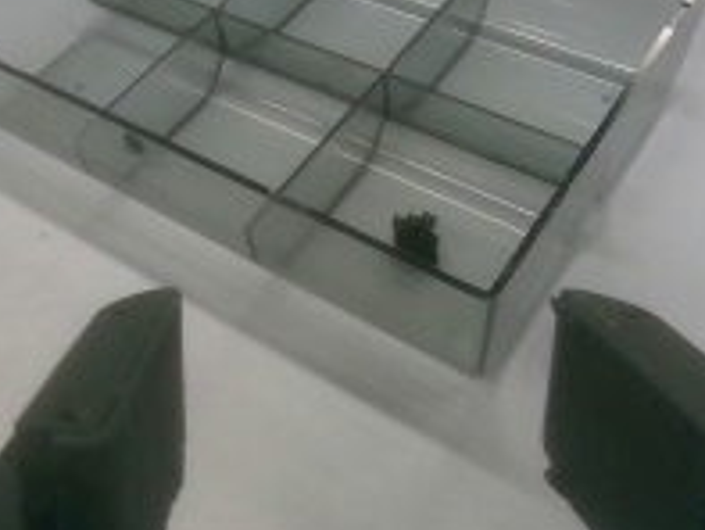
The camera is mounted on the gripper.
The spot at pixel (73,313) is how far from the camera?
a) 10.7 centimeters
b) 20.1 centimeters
b
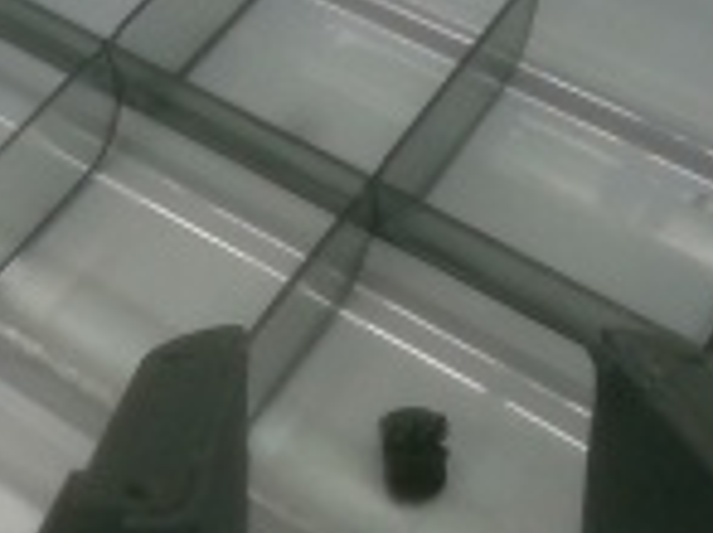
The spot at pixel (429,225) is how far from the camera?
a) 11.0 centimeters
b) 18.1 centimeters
b
